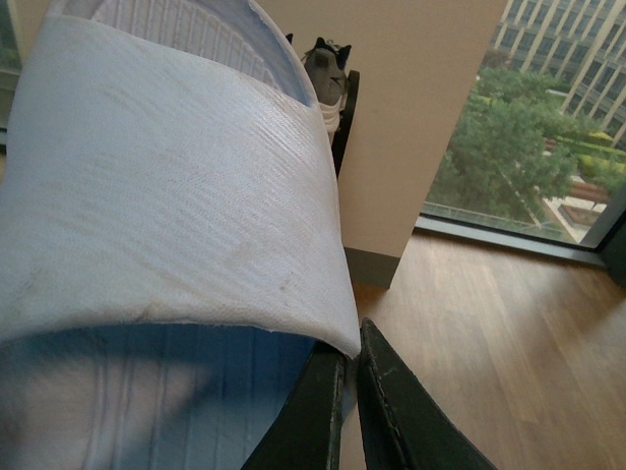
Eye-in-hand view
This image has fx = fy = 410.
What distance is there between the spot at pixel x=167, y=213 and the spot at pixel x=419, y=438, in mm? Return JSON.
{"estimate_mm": 58}
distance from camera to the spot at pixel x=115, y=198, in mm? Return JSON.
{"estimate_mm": 75}
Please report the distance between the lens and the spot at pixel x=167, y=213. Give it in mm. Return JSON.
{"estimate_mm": 76}
